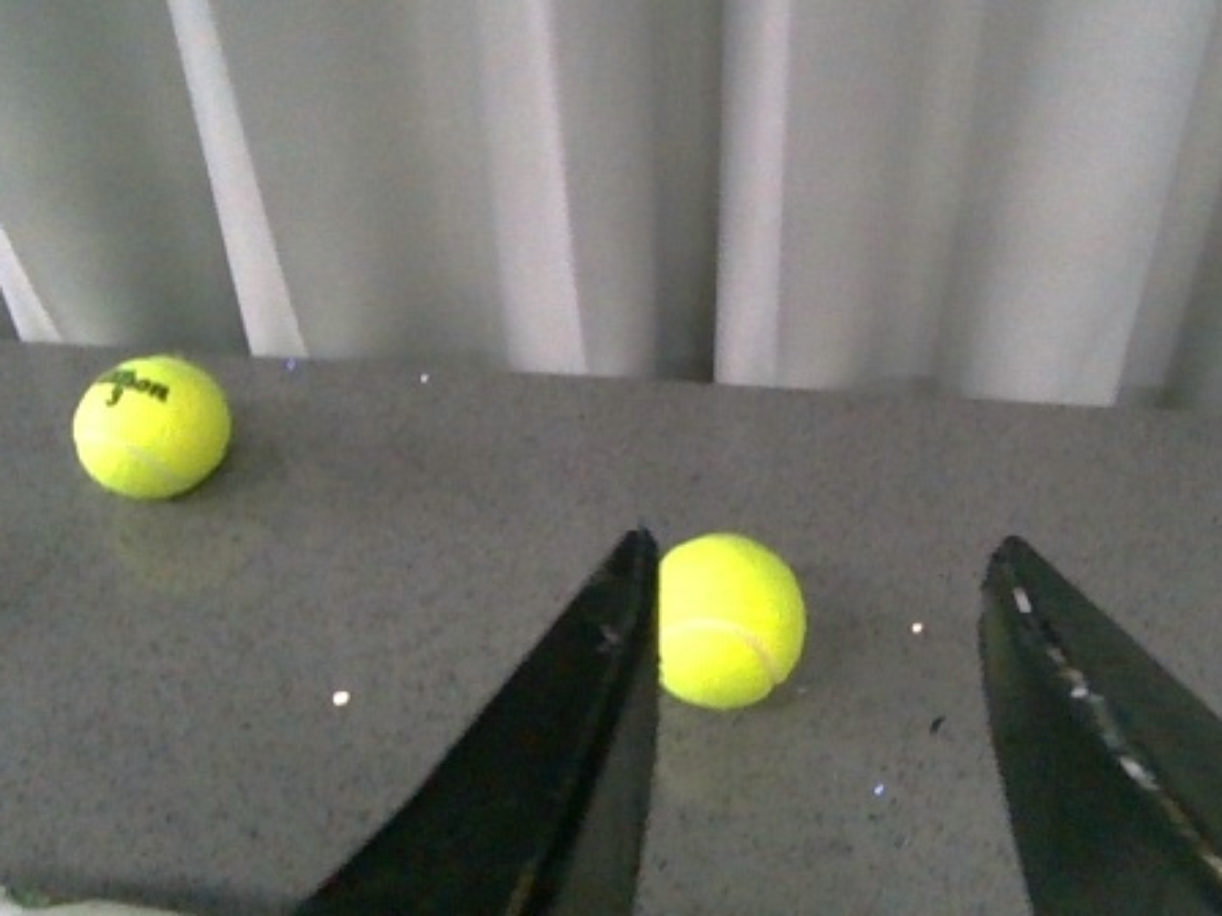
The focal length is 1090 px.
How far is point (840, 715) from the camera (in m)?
0.443
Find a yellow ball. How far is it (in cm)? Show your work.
Location: (154, 416)
Edges: (153, 356), (153, 496)
Size in the image = 496 − 356 = 140 px
Actual size ≈ 6.7 cm
Distance = focal length × actual size / size in the image = 1090 × 6.7 / 140 = 52.2 cm
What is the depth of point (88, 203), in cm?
61.1
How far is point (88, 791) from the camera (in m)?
0.406
